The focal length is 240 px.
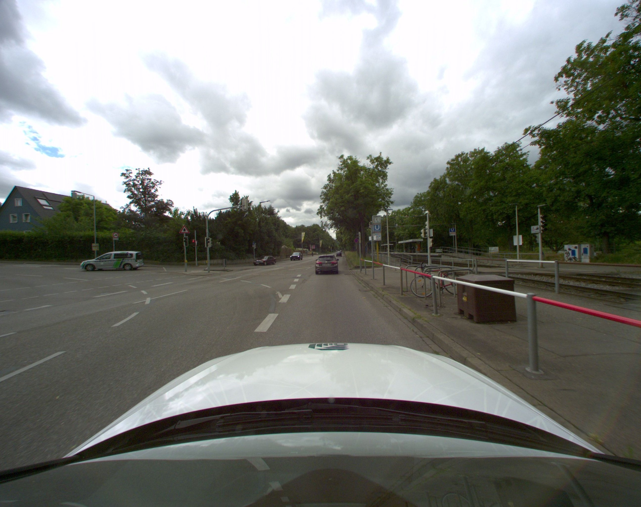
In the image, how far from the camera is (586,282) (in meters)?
10.2

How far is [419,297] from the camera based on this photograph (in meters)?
7.21

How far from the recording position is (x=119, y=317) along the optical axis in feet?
20.4

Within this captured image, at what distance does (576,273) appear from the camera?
12.3m

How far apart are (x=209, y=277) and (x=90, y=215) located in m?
37.7

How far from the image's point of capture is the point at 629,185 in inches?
533

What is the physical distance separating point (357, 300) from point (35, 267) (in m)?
35.7

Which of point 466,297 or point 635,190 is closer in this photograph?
point 466,297

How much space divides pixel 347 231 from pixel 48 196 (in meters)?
52.8

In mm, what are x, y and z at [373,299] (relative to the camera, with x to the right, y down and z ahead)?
(1612, 1573, 7984)

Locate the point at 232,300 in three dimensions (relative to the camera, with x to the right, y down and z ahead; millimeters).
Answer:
(-3149, 1639, 8158)

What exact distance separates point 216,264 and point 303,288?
25.0m

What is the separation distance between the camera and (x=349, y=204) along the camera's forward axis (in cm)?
2488

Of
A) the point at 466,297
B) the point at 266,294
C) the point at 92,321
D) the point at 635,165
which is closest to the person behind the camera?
the point at 466,297

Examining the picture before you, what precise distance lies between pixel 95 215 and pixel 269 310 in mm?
47138

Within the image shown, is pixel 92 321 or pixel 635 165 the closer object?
pixel 92 321

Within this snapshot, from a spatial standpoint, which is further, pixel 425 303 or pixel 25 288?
pixel 25 288

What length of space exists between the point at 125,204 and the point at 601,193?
1752 inches

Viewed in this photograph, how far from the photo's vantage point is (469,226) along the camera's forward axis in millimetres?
34391

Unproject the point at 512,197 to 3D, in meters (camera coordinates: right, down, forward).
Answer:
(18.43, -5.32, 23.64)

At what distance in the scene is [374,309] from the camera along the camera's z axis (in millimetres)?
6570

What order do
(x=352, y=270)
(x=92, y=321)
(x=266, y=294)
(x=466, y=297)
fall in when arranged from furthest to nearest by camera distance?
(x=352, y=270), (x=266, y=294), (x=92, y=321), (x=466, y=297)

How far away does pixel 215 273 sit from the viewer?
21.0m
